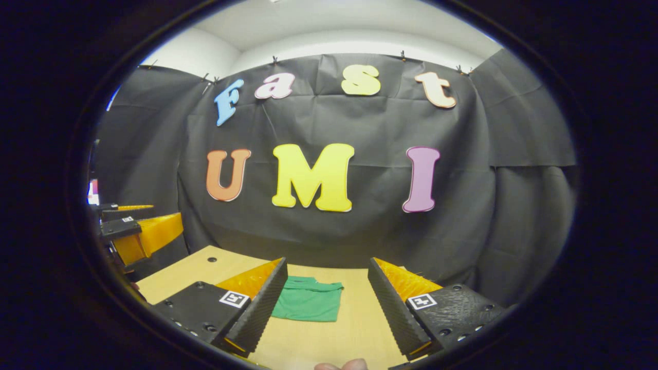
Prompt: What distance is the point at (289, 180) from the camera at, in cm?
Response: Around 70.4cm.

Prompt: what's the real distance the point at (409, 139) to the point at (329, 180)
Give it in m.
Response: Roughly 0.419m in a straight line.

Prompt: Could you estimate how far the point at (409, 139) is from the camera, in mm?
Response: Roughly 640mm.

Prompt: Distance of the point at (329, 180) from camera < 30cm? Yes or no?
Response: no

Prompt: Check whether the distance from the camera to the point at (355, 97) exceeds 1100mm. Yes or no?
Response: no

